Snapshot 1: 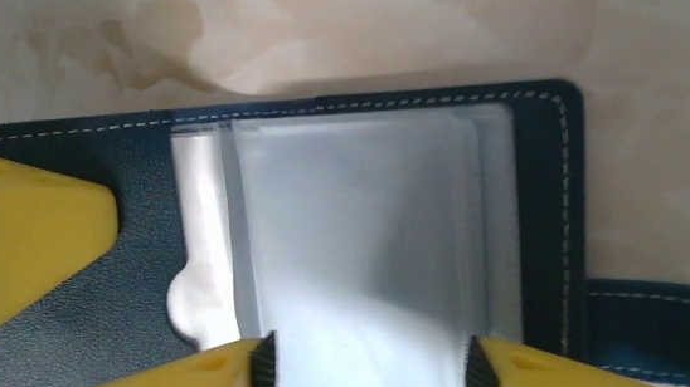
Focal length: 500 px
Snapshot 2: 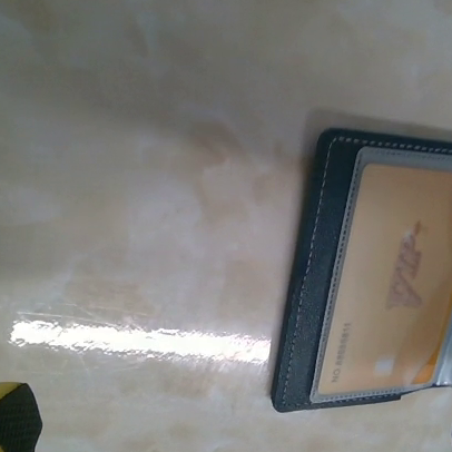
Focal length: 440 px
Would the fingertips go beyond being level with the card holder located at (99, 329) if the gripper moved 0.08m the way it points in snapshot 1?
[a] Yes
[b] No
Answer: [a] Yes
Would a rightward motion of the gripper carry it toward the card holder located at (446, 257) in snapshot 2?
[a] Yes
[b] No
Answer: [a] Yes
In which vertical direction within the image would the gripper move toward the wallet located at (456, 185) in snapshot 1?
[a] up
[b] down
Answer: [a] up
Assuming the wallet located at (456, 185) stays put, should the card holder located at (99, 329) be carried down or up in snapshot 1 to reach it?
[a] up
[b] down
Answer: [a] up
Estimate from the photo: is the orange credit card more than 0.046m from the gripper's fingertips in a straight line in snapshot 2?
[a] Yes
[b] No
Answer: [a] Yes
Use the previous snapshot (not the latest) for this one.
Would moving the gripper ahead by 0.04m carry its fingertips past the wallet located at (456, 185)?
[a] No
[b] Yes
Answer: [b] Yes
